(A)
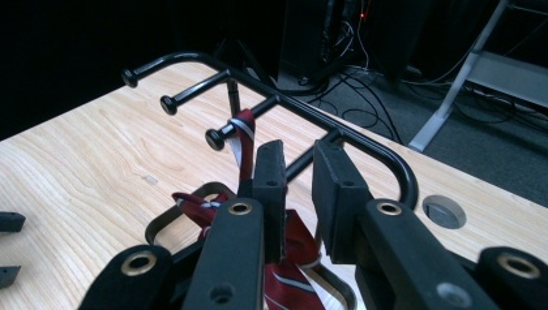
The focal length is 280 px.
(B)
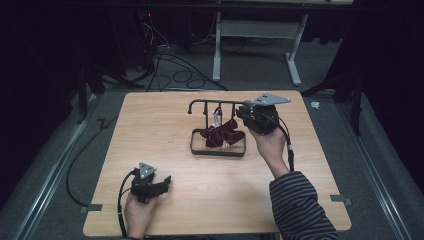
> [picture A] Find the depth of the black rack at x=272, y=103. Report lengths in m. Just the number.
0.17
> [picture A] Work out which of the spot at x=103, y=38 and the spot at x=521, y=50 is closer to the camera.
spot at x=103, y=38
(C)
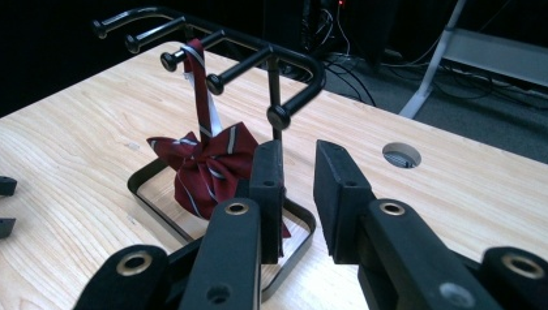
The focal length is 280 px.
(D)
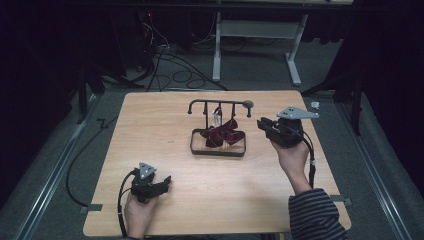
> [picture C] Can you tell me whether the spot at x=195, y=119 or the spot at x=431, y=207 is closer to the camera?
spot at x=431, y=207
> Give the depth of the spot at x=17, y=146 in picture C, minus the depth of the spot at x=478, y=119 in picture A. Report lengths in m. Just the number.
-1.15
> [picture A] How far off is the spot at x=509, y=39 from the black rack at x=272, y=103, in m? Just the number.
1.73
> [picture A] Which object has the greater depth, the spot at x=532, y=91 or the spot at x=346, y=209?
spot at x=532, y=91
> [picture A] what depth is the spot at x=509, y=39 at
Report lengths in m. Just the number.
1.36
